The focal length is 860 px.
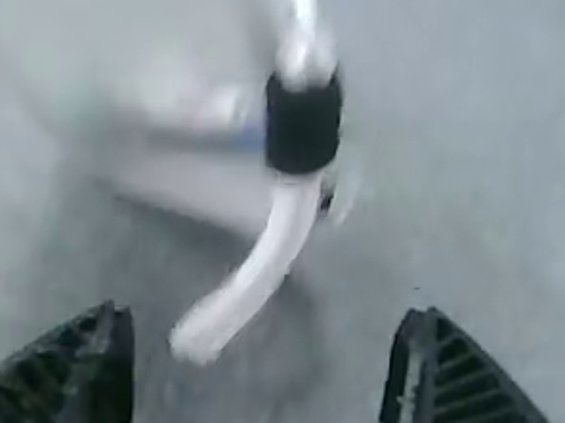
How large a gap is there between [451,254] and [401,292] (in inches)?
1.18

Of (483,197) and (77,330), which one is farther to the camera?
(483,197)

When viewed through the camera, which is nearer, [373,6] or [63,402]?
[63,402]

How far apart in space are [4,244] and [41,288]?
0.079 ft

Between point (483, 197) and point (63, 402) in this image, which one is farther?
point (483, 197)

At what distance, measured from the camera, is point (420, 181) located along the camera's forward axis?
384 millimetres

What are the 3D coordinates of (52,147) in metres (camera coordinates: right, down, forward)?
(-0.098, -0.027, 0.360)

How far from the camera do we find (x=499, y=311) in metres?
0.36

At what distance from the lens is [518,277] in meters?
0.37

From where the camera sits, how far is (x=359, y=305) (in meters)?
0.35

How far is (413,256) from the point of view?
0.36 meters

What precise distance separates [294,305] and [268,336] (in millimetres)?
17

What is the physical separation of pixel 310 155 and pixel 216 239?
14.6cm

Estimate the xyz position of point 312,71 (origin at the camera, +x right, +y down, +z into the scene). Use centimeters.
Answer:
(0.7, -3.2, 19.9)

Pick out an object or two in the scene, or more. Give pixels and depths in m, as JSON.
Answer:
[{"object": "toggle", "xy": [302, 122], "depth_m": 0.206}]

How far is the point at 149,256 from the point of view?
0.34m

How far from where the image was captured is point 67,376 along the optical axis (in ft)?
0.37

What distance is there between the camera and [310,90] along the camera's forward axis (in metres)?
0.20
